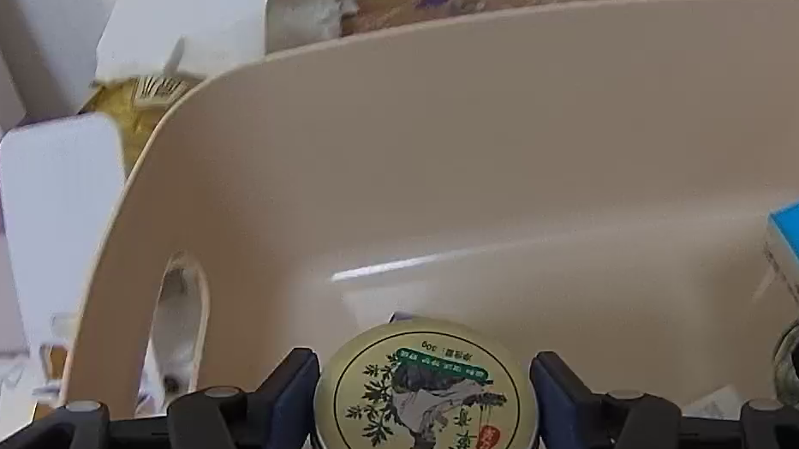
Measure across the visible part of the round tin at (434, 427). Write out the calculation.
Actual span ≈ 4.8 cm
Edges: (315, 418), (537, 436)
Span in pixels = √((537 − 315)² + (436 − 418)²) = 223 px
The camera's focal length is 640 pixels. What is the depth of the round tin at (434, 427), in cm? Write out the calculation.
Distance = focal length × actual span / span in pixels = 640 × 4.8 / 223 = 13.8 cm
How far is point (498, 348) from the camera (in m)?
0.144
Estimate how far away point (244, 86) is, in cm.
23.1
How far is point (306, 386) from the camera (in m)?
0.135
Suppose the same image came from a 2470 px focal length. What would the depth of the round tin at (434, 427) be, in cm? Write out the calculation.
Distance = focal length × actual span / span in pixels = 2470 × 4.8 / 223 = 53.2 cm
